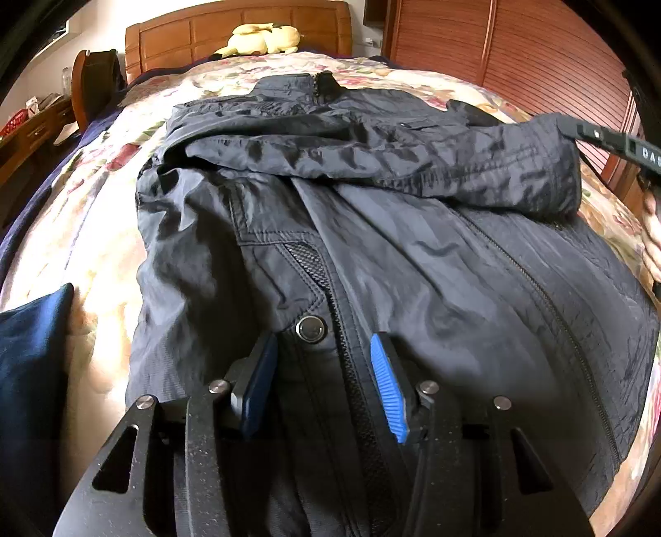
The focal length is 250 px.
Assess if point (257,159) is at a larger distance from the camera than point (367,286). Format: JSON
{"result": true}

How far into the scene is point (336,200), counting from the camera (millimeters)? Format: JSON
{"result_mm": 163}

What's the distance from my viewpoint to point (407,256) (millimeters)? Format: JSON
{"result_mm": 138}

